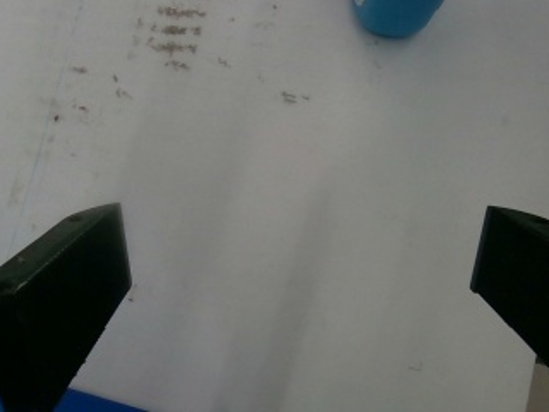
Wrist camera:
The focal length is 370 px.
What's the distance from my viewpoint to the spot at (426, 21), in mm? 204mm
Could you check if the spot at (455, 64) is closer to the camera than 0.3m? Yes
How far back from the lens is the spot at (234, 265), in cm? 20.8cm
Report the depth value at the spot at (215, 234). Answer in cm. 20.9cm
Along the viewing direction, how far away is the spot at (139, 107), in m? 0.216m
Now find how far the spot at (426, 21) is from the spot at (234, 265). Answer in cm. 17.0cm
